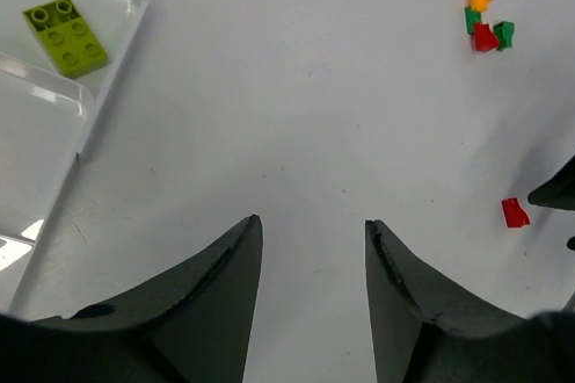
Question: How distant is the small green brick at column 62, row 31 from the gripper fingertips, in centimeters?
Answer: 26

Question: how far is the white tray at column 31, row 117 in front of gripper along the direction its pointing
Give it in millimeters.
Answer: 138

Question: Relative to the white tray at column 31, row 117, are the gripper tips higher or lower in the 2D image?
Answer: Lower.

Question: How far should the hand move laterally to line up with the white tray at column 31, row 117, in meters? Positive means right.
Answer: -0.20

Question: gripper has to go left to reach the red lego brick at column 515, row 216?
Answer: No.

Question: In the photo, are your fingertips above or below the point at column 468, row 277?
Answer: Above.

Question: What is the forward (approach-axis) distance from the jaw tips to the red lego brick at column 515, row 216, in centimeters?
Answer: 20

